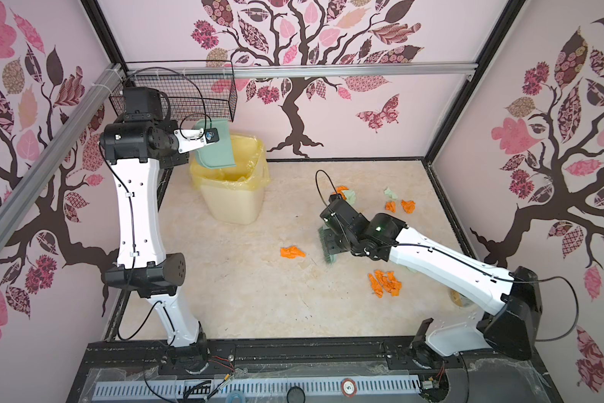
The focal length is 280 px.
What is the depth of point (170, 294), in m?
0.54
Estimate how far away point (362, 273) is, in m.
0.92
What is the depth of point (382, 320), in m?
0.82
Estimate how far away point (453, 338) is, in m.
0.57
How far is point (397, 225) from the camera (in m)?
0.54
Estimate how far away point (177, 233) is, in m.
1.02
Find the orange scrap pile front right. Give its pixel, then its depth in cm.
(380, 282), 87.7 cm
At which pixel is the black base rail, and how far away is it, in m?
(394, 356), 0.751 m
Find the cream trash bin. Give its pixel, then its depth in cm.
(228, 204), 94.5 cm
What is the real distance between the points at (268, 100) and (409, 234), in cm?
74.7
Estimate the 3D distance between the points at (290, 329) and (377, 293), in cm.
28.6
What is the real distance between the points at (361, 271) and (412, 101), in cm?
68.5
